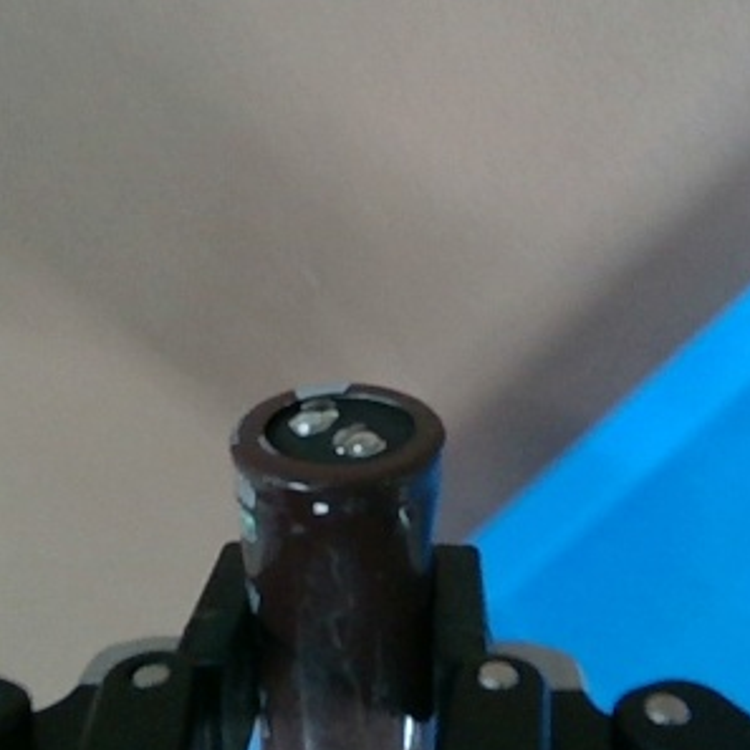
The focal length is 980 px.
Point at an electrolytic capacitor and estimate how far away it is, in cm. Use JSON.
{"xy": [337, 597], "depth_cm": 13.1}
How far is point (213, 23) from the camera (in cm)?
21.5
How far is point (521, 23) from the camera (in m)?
0.20
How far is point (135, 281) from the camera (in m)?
0.23
